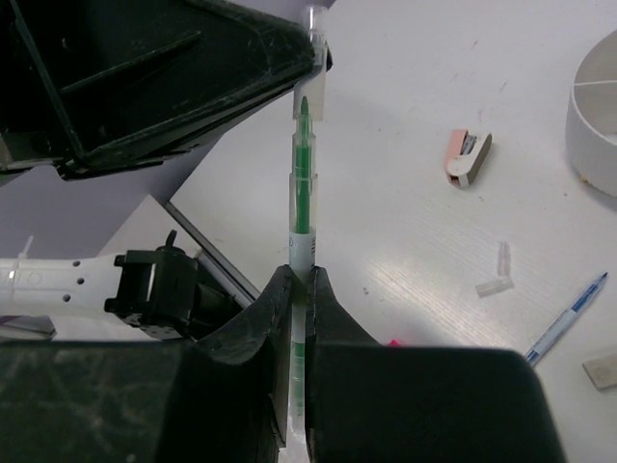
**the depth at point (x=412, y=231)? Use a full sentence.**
Point (x=412, y=231) sits 426 millimetres from the camera.

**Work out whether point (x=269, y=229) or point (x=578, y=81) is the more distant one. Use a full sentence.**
From the camera's viewpoint, the farther of point (x=269, y=229) and point (x=578, y=81) is point (x=269, y=229).

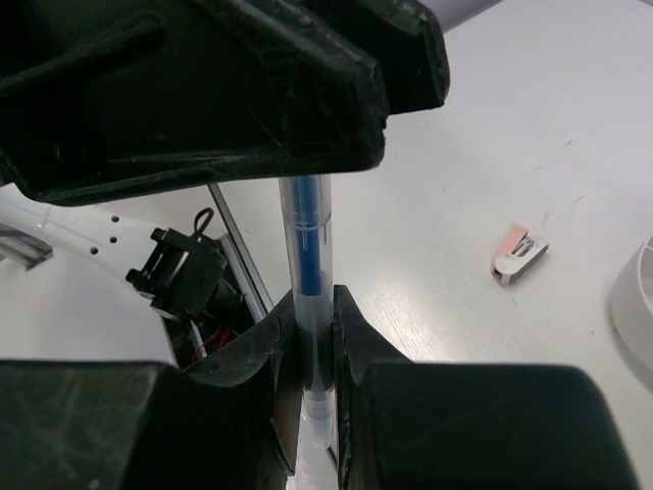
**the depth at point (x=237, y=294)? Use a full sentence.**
Point (x=237, y=294) sits 496 millimetres from the camera.

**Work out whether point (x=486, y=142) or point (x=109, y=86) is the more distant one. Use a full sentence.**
From the camera's viewpoint, the farther of point (x=486, y=142) and point (x=109, y=86) is point (x=486, y=142).

